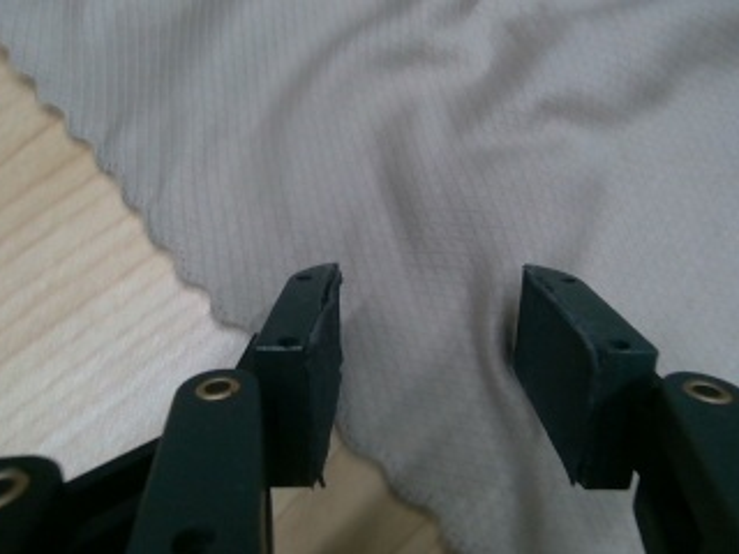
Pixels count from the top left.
So how far away from us is the cloth at (493,139) in this picture? Tell me briefly. Looks like 12.9 cm.
Which one is deeper in the image, the spot at (93,238) or the spot at (405,478)? Tell me briefly. Probably the spot at (93,238).
Tell me which of the spot at (608,409) and the spot at (548,38) is more distant from the lens. Tell me briefly. The spot at (548,38) sits farther back.
What distance is the spot at (391,292) from the camera at? Tell me briefly. The depth is 11.6 cm.
So how far away from us is the spot at (698,153) in this picture? Tell me briefly. About 13.0 cm from the camera.
Please tell me the depth of the spot at (225,275) as seen from the camera. Tell me briefly. It's about 11.8 cm away.
